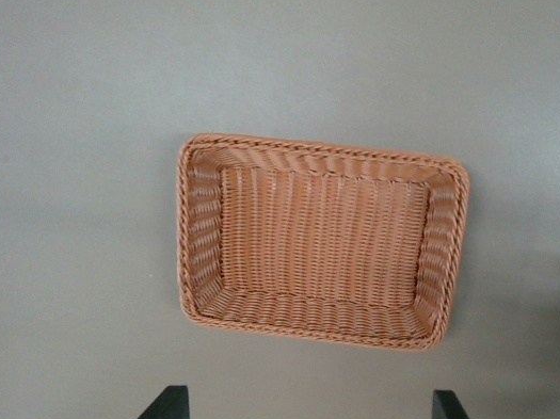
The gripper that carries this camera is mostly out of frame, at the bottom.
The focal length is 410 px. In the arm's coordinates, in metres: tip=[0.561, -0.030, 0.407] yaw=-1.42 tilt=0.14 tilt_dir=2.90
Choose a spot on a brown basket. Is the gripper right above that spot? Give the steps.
Brown basket: at (308, 240)
Where the gripper would land: (346, 236)
Gap right in the picture ≈ -0.050 m
Gap up in the picture ≈ -0.005 m
Picture right, in the arm's axes = (cos(yaw), sin(yaw)) = (cos(-1.42), sin(-1.42)) = (0.150, -0.989)
Picture up, in the arm's axes = (-sin(yaw), cos(yaw)) = (0.989, 0.150)
Move = gap right · picture right + gap up · picture up = -0.050 · (0.150, -0.989) + (-0.005) · (0.989, 0.150) = (-0.012, 0.049) m
New position = tip + move = (0.561, -0.030) + (-0.012, 0.049) = (0.549, 0.019) m
Length of the move = √((-0.012)² + 0.049²) = 0.050 m
Lined up (within 0.02 m)? 0.050 ≥ 0.02, so no
